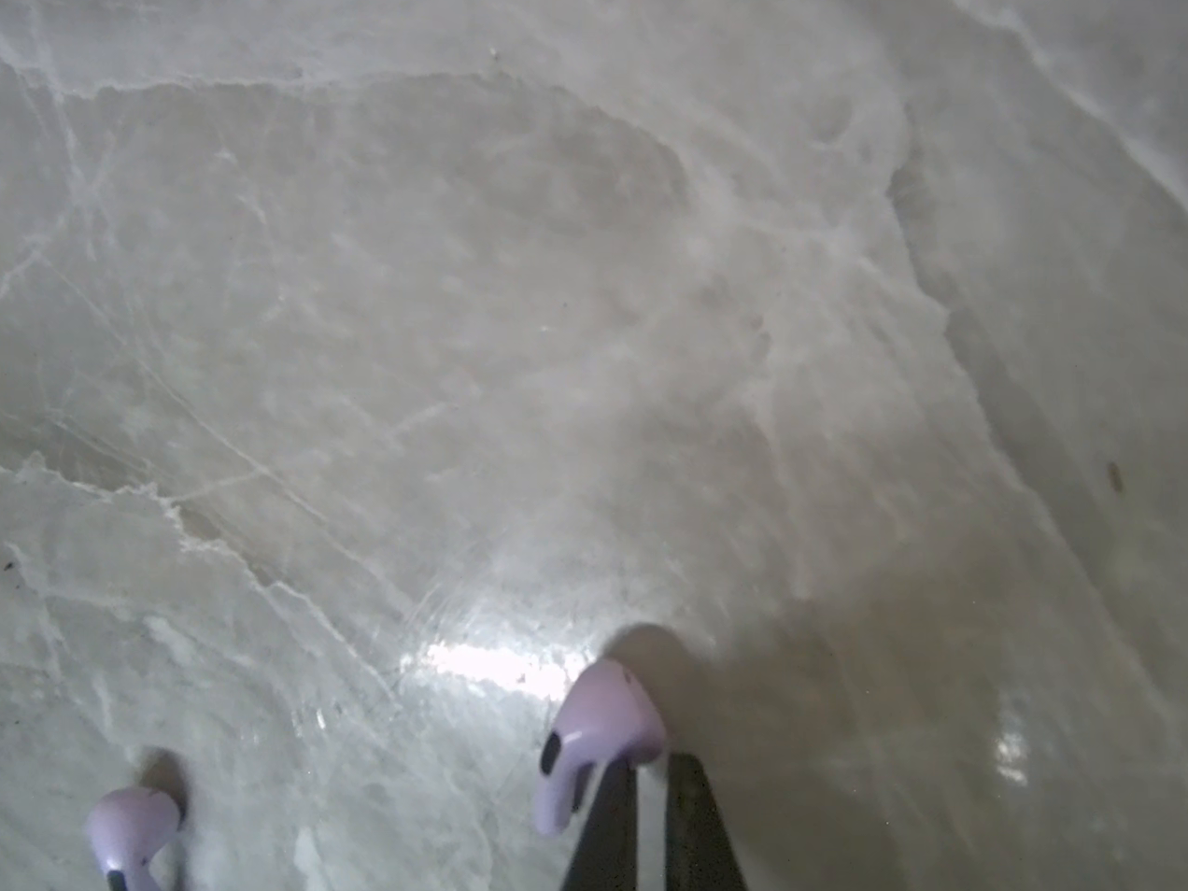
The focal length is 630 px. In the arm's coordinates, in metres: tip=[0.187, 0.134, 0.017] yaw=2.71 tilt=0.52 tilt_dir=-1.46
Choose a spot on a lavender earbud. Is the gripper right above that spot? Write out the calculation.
Lavender earbud: at (134, 823)
Going straight down, the gripper lands at: (658, 762)
Gap right in the image ≈ -0.106 m
Gap up in the image ≈ -0.023 m
Image right, in the arm's axes = (cos(yaw), sin(yaw)) = (cos(2.71), sin(2.71)) = (-0.908, 0.418)
Image up, in the arm's axes = (-sin(yaw), cos(yaw)) = (-0.418, -0.908)
Move = gap right * image right + gap up * image up = -0.106 * (-0.908, 0.418) + (-0.023) * (-0.418, -0.908) = (0.106, -0.023) m
New position = tip + move = (0.187, 0.134) + (0.106, -0.023) = (0.293, 0.111) m
Length of the move = sqrt(0.106^2 + (-0.023)^2) = 0.108 m
Lined up (within 0.02 m)? 0.108 >= 0.02, so no
